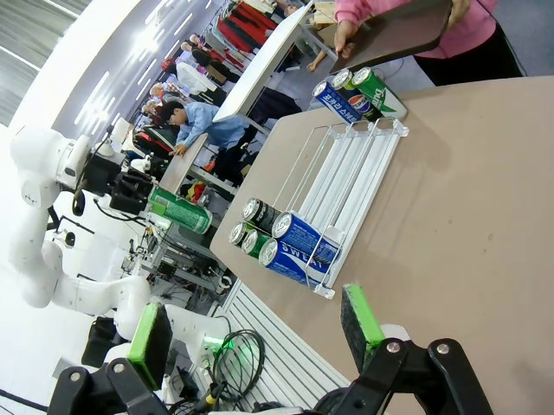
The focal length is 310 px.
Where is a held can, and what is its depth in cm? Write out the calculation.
Position in the image: (177, 210)
Edge pixels: (173, 222), (185, 199)
Size in the image = √((185 - 173)² + (222 - 199)²) = 26 px
Real size ≈ 5.0 cm
Distance = focal length × real size / size in the image = 310 × 5.0 / 26 = 59.6 cm
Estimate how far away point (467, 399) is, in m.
0.069
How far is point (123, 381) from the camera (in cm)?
8.3
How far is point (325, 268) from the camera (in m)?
0.592
